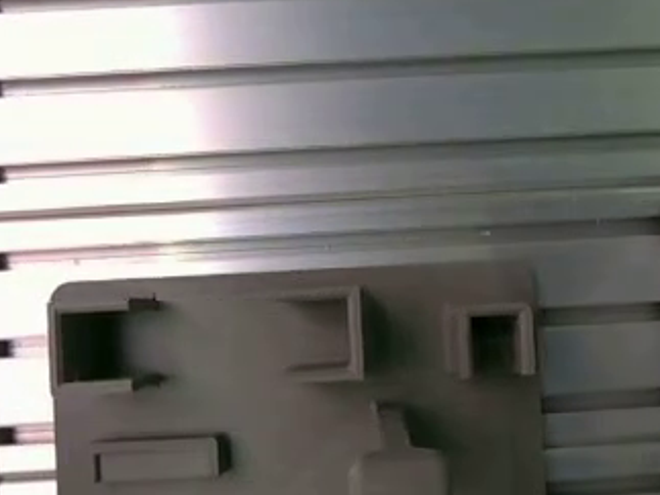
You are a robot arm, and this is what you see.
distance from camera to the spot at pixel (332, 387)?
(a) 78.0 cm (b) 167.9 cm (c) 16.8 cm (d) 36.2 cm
d
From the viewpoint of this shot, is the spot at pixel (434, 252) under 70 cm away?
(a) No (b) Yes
b
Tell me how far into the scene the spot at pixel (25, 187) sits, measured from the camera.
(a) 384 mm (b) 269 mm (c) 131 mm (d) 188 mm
a
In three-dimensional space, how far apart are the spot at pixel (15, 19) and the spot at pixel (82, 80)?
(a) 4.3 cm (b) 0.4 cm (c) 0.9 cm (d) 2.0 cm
a
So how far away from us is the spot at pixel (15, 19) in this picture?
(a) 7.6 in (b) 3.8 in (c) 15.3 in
c
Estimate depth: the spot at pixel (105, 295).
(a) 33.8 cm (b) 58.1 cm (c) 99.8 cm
a
